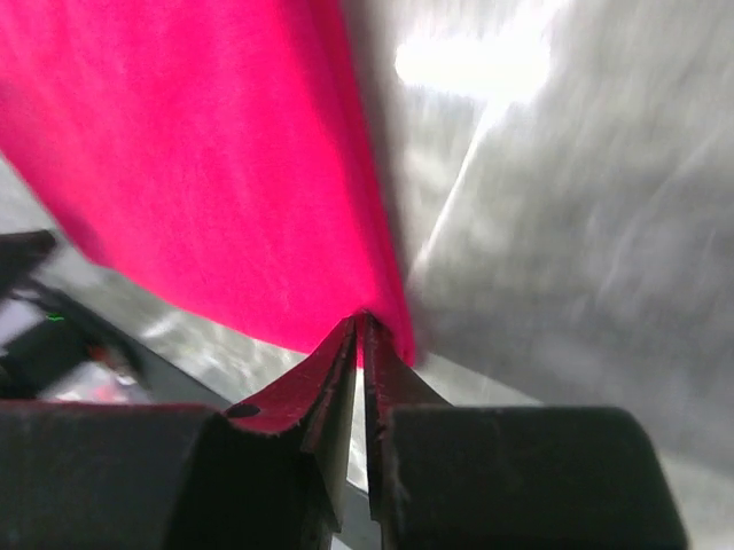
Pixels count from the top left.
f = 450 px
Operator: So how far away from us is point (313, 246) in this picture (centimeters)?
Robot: roughly 14.0 cm
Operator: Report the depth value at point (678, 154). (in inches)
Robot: roughly 2.9 in
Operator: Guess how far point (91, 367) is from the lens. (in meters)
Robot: roughly 0.454 m
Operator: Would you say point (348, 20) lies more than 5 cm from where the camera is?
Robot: yes
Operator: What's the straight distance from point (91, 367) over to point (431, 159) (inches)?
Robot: roughly 18.9 in
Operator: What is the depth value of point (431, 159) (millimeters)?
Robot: roughly 104 mm
